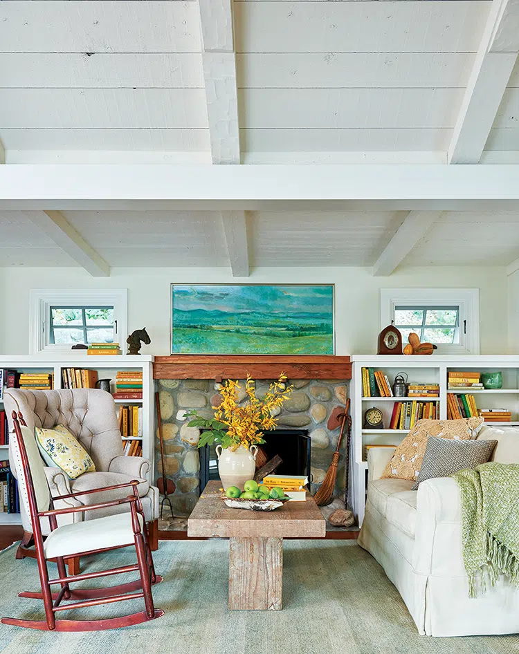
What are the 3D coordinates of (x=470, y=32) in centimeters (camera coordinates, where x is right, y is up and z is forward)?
(89, 125, 272)

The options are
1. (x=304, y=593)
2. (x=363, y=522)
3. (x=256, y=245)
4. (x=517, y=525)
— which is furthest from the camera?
(x=256, y=245)

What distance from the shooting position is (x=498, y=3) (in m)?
2.52

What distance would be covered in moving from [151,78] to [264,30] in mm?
574

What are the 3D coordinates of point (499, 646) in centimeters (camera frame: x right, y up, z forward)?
(101, -135, 271)

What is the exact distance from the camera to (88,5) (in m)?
2.57

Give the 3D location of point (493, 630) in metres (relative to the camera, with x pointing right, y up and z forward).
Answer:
(1.03, -1.34, 2.82)

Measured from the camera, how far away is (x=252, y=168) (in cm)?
329

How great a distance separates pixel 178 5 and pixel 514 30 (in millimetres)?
1349

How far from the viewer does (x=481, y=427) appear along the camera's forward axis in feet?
13.1

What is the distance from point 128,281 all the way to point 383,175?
3.12 m

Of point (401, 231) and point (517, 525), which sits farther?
point (401, 231)

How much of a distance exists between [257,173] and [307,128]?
337 millimetres

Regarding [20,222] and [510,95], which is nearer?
[510,95]

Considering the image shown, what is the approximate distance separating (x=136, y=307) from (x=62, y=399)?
58.8 inches

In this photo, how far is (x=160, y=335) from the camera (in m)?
5.73

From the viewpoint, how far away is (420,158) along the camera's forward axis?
336 centimetres

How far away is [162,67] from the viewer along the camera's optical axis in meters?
2.88

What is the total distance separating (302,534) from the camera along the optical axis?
288cm

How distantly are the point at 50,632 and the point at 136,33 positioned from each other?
2.62 meters

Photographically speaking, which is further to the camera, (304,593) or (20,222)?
(20,222)

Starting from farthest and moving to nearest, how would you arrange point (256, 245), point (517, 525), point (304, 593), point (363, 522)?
point (256, 245), point (363, 522), point (304, 593), point (517, 525)

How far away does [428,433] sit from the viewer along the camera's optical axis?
4102 millimetres
